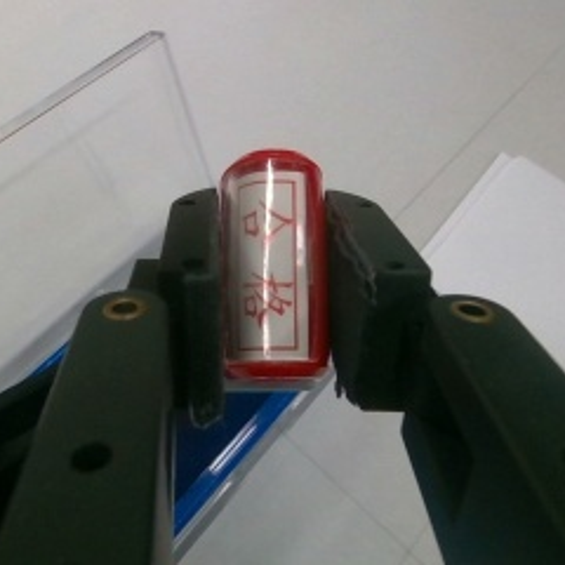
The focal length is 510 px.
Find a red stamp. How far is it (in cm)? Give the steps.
Position in the image: (274, 274)
Edges: (270, 151), (277, 377)
Span in pixels = sqrt((277 - 270)^2 + (377 - 151)^2) = 226 px
Actual span: about 4.6 cm
Distance from the camera = focal length * actual span / span in pixels = 510 * 4.6 / 226 = 10.4 cm
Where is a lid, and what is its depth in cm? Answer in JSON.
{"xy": [8, 222], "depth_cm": 24.8}
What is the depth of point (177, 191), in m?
0.261
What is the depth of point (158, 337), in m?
0.073
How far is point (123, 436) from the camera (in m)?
0.056
